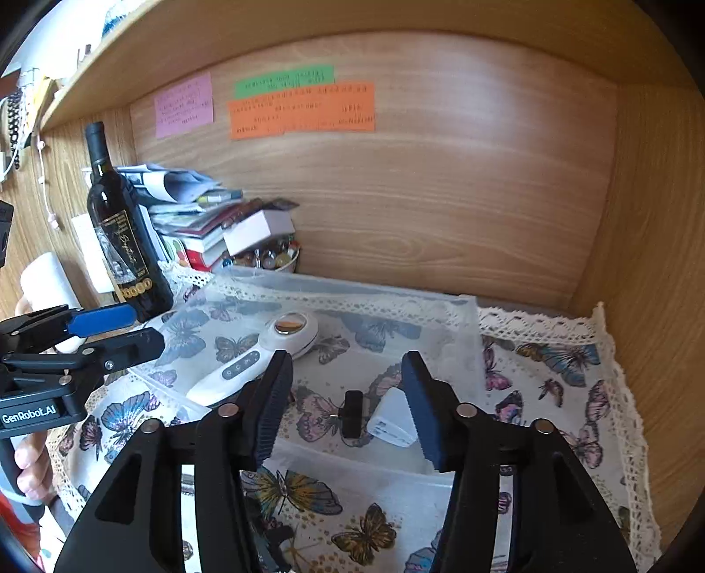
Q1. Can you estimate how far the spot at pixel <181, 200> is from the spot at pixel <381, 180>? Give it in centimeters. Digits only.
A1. 26.8

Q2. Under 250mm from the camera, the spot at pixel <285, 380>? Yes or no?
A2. yes

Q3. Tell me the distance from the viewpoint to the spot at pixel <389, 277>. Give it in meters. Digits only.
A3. 0.383

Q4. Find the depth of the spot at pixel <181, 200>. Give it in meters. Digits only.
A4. 0.307

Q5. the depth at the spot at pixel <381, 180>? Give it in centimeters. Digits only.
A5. 31.2

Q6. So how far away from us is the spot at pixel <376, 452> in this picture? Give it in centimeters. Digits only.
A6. 18.3

